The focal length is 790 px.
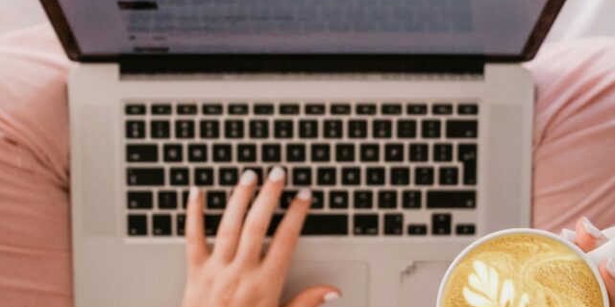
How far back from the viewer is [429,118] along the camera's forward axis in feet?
2.60

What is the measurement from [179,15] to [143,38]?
0.05 m

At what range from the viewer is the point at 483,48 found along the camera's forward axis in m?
0.79

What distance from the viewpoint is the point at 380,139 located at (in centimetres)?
80

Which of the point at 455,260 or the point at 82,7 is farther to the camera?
the point at 82,7

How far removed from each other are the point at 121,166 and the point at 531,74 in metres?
0.42

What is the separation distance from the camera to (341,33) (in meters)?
0.77

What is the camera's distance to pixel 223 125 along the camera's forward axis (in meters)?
0.79

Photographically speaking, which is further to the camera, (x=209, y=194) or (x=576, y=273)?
(x=209, y=194)

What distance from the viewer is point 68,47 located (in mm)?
782

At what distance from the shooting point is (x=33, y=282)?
2.67ft

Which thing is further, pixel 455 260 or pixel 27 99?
pixel 27 99

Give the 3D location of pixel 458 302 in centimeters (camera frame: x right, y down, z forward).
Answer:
(11, 11, 57)

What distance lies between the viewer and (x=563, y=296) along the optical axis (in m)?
0.56

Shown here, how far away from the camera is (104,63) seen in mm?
794

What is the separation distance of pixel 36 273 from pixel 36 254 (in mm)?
21

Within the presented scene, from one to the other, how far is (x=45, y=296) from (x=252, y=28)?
0.35 metres

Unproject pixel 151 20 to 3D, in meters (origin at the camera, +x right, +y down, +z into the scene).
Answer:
(-0.15, -0.13, 0.76)

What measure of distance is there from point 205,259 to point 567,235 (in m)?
0.36

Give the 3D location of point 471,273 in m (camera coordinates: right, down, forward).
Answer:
(0.12, 0.09, 0.57)

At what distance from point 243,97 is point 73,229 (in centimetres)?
22
